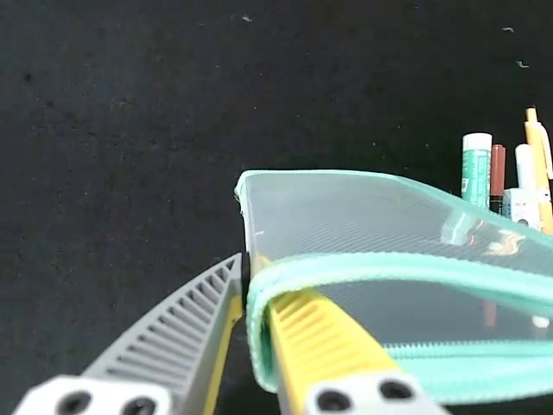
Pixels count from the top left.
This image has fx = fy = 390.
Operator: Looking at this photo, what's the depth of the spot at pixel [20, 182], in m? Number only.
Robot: 0.283
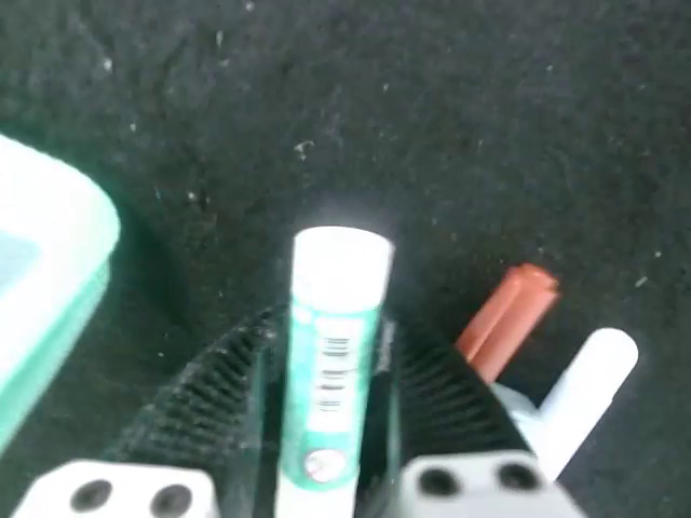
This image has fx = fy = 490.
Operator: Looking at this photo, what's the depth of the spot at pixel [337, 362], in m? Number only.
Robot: 0.108
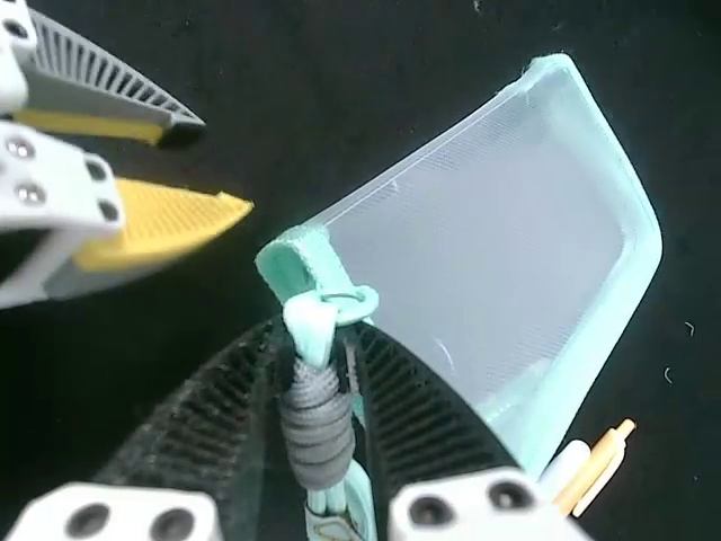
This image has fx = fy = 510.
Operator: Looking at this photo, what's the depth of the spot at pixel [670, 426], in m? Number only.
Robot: 0.280
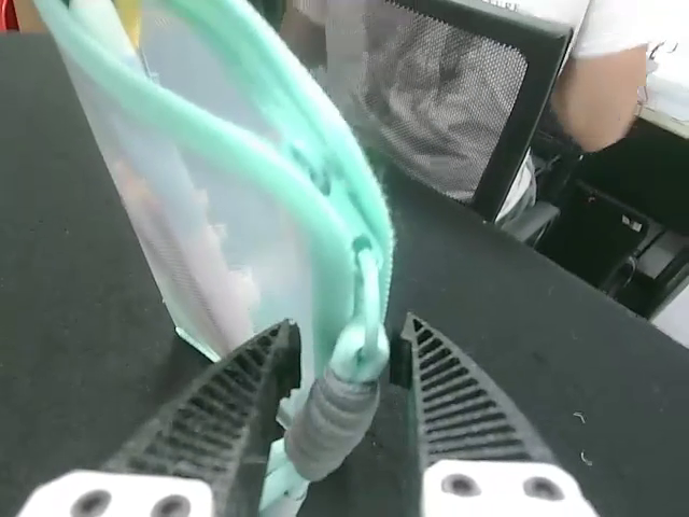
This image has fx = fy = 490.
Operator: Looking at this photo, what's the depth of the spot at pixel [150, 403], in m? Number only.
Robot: 0.246
